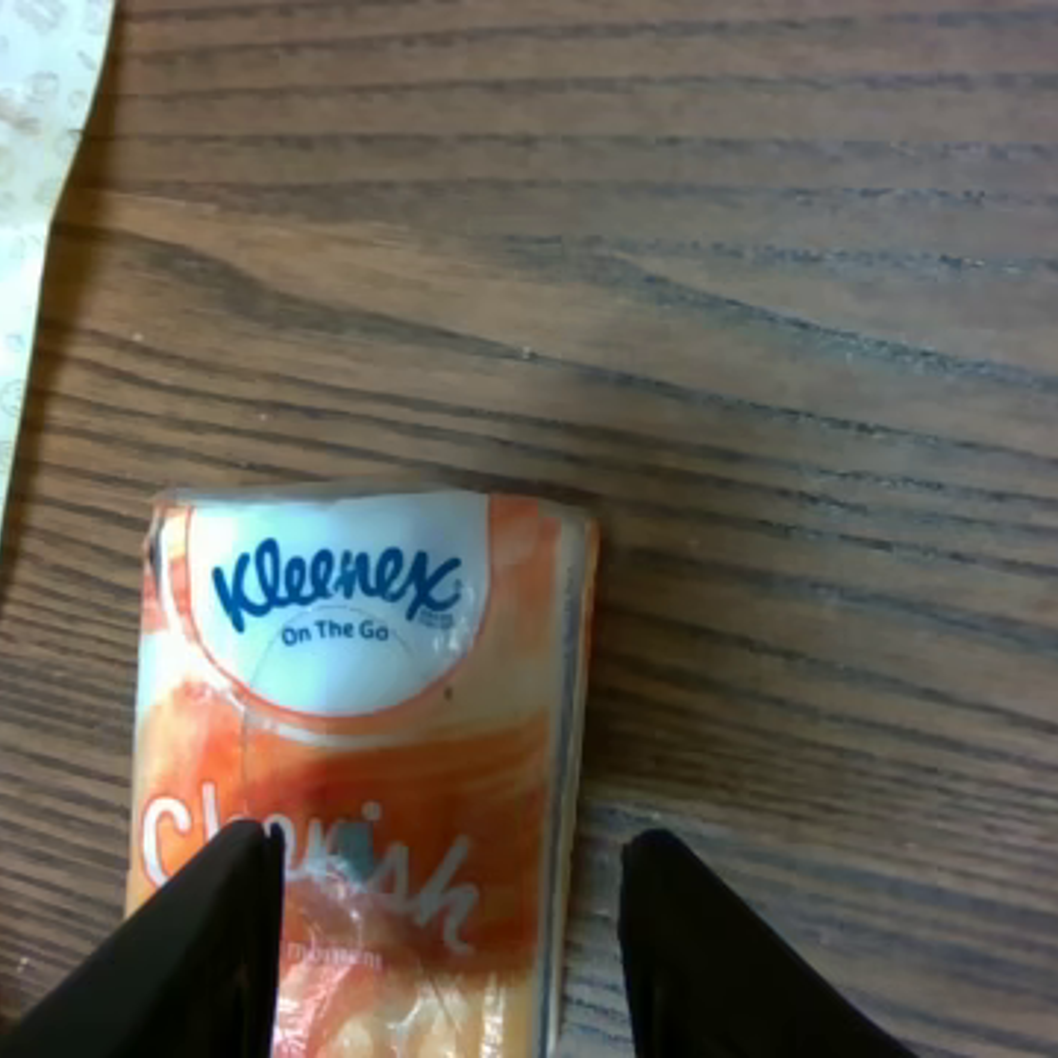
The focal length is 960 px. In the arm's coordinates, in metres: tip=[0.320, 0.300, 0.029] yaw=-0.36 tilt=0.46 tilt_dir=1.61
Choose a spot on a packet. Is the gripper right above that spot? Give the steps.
Packet: at (360, 703)
Going straight down, the gripper lands at: (474, 842)
Error right in the image ≈ -0.013 m
Error up in the image ≈ 0.015 m
Image right, in the arm's axes = (cos(yaw), sin(yaw)) = (cos(-0.36), sin(-0.36)) = (0.936, -0.352)
Image up, in the arm's axes = (-sin(yaw), cos(yaw)) = (0.352, 0.936)
Move = error right × image right + error up × image up = -0.013 × (0.936, -0.352) + 0.015 × (0.352, 0.936) = (-0.007, 0.019) m
Target = tip + move = (0.320, 0.300) + (-0.007, 0.019) = (0.313, 0.319) m
Distance to move = √((-0.007)² + 0.019²) = 0.02025 m
Lined up (within 0.02 m)? 0.02025 ≥ 0.02, so no
